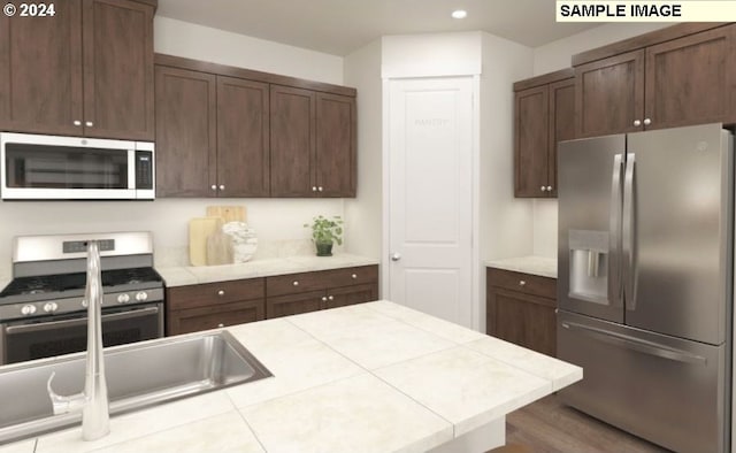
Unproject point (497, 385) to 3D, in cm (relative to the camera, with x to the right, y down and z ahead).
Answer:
(33, 41, 108)

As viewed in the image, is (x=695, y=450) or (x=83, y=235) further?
(x=83, y=235)

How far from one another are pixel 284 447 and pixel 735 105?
2.58m

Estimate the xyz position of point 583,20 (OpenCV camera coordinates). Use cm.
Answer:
(155, -148, 302)

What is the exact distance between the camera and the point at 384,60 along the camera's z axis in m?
3.37

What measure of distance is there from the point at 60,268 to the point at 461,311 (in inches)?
111

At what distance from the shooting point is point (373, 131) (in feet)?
11.5

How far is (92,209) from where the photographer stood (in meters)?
2.86

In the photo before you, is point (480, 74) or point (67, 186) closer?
point (67, 186)

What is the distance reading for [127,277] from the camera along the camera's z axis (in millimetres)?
2594

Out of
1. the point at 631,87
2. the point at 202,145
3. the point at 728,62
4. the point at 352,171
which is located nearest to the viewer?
the point at 728,62

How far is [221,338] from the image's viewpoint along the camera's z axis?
1450mm

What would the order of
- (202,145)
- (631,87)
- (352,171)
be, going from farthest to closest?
(352,171)
(202,145)
(631,87)

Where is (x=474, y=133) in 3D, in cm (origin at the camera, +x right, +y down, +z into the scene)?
(83, -72, 327)

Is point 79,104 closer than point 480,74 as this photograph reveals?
Yes

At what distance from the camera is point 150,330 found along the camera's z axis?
96.6 inches

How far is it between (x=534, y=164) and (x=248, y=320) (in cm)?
247

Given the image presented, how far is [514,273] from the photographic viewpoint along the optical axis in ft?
10.3

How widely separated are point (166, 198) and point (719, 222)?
3271 millimetres

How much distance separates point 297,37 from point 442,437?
3338 millimetres

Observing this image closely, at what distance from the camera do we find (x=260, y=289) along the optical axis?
9.46ft

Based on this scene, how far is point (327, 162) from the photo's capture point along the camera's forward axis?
3.55 meters

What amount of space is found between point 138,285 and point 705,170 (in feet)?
10.0
